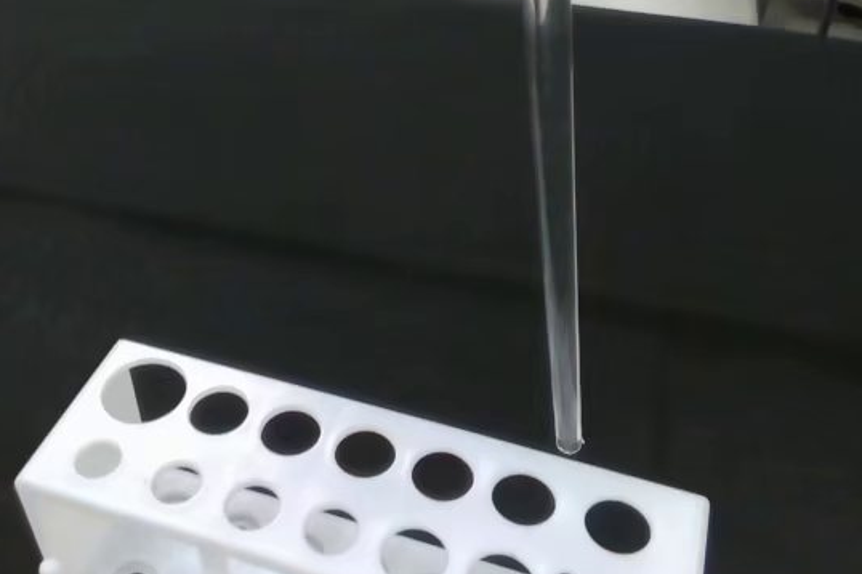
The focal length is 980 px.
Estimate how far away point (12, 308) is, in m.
0.528
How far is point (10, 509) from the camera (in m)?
0.433
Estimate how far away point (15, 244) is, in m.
0.568
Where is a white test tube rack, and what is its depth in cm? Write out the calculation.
Position in the image: (342, 496)
Endpoints: (24, 464), (592, 464)
Size in pixels = 592 - 24 = 568 px
Physical size ~ 19.8 cm
Depth = focal length * physical size / size in pixels = 980 * 19.8 / 568 = 34.2 cm
